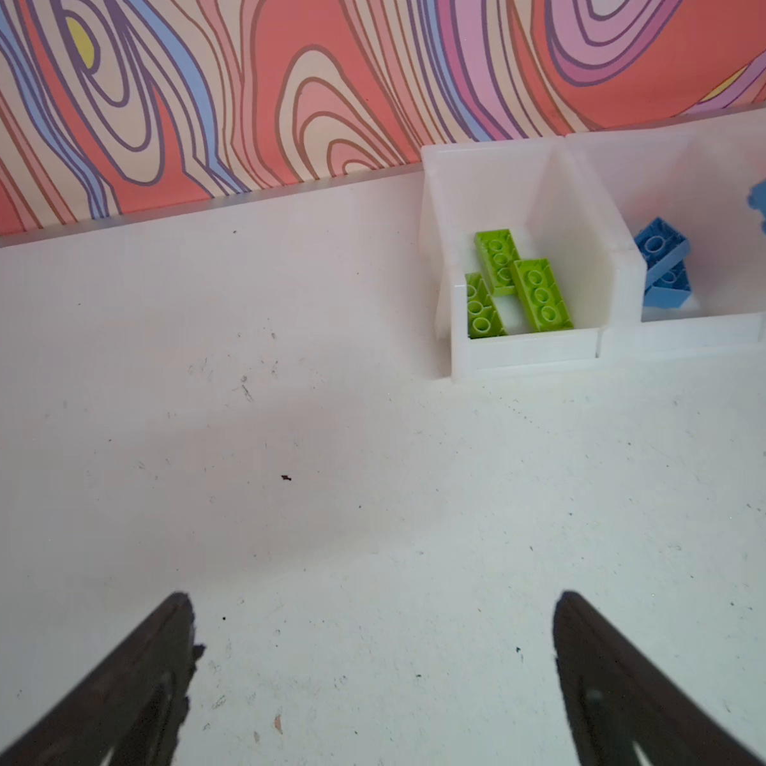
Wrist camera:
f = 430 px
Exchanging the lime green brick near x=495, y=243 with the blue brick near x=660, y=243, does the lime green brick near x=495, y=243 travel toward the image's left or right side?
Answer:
right
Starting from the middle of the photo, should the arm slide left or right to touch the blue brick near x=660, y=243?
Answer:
right
